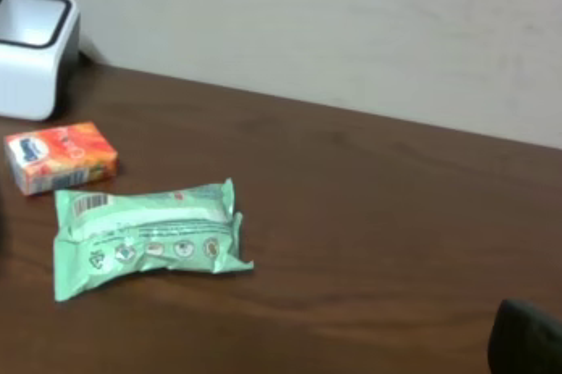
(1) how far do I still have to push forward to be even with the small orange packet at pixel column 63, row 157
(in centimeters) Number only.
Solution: 28
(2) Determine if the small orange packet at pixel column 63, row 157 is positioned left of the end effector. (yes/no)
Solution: yes
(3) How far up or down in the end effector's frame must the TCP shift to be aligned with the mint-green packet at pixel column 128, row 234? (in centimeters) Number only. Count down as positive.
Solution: 10
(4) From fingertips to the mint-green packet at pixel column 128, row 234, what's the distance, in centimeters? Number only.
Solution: 23
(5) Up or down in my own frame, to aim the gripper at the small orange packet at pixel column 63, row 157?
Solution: down
